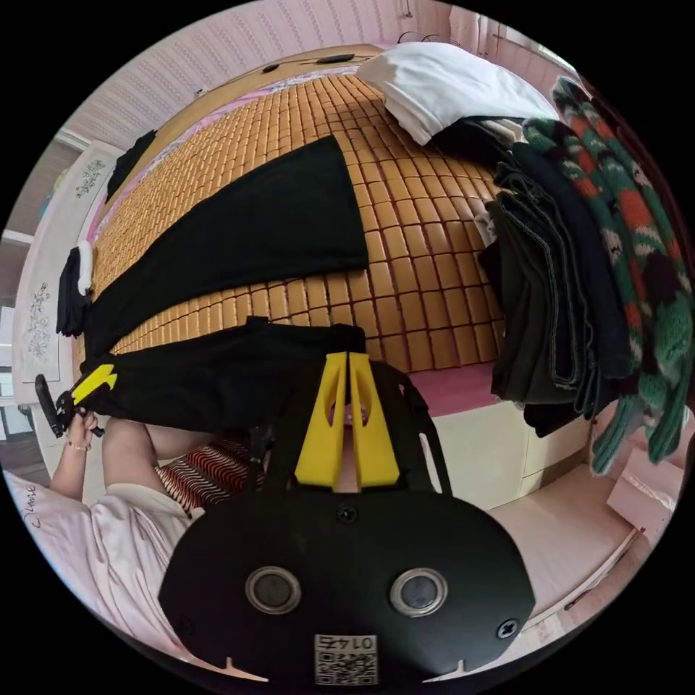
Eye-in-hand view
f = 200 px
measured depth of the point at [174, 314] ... 22.0 cm.
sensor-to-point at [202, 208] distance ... 21.5 cm.
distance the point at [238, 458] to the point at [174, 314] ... 36.3 cm.
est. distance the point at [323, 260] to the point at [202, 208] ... 24.5 cm.
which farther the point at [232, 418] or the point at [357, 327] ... The point at [232, 418].
